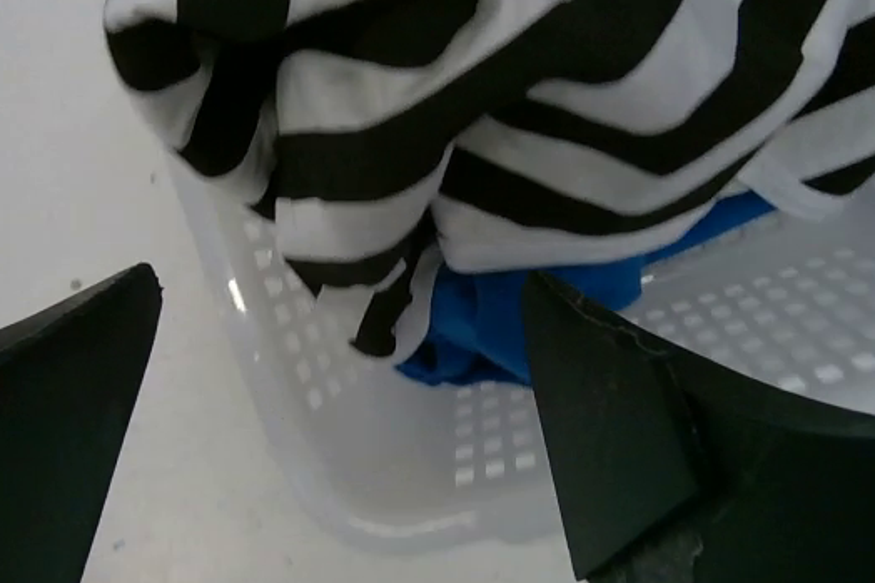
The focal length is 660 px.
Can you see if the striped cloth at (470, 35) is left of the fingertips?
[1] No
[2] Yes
[1]
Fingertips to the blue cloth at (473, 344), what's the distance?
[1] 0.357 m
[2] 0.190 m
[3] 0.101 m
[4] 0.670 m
[3]
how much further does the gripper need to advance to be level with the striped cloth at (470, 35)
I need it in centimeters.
2.4 cm.
